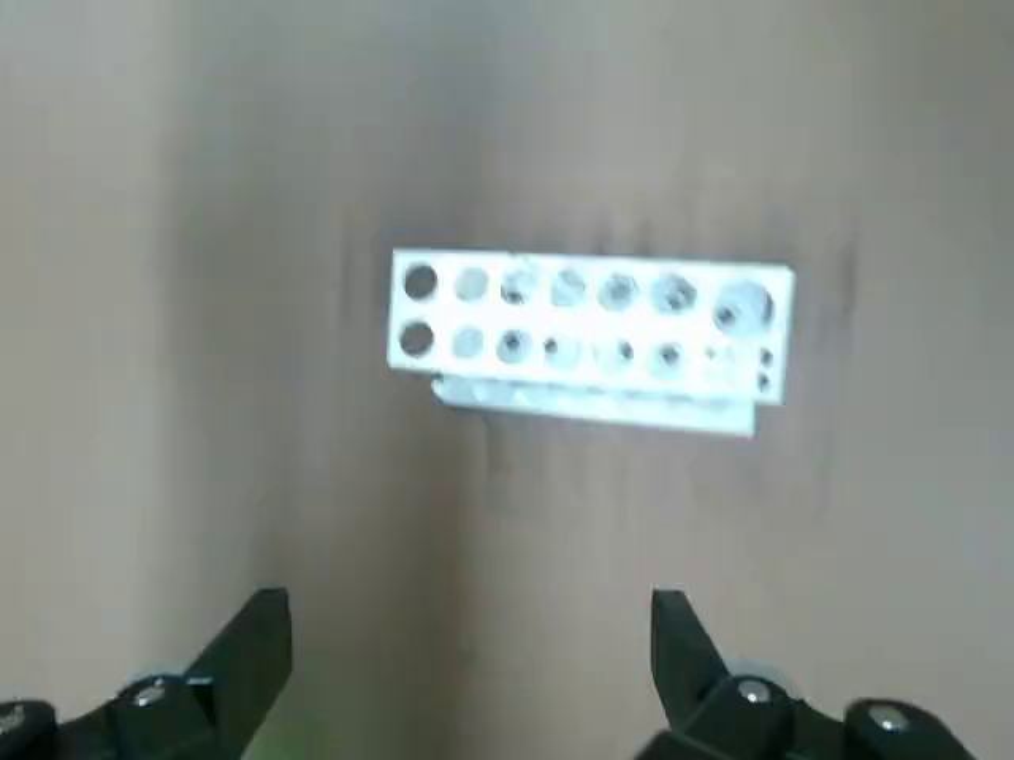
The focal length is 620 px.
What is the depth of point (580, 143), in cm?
42.5
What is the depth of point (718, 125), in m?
0.40
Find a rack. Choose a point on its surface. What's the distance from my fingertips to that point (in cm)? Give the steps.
Where the fingertips would meet: at (475, 597), depth ~ 15.6 cm
Rack: at (587, 336), depth ~ 33.9 cm
Ahead = object depth - fingertip depth = 33.9 - 15.6 = 18.3 cm
Right of the fingertips ~ 5.1 cm
Down from the fingertips ~ -8.0 cm
Distance = sqrt(ahead**2 + right**2 + down**2) = sqrt(18.3**2 + 5.1**2 + (-8.0)**2) = 20.6 cm
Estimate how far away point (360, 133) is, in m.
0.47
